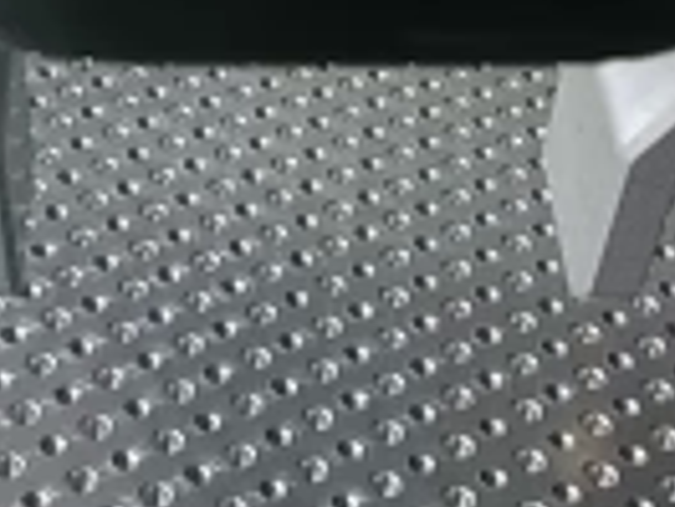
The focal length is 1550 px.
Seen from the camera, the spot at pixel (99, 386) lies at a depth of 0.434m.
As the crow flies, the spot at pixel (396, 427) to the spot at pixel (99, 386) is 0.085m.
Between the spot at pixel (396, 427) and the spot at pixel (473, 238), the object deeper in the scene is the spot at pixel (473, 238).
In camera coordinates, the spot at pixel (380, 309) has a depth of 0.485m.
In camera coordinates, the spot at pixel (519, 176) has a depth of 0.558m.
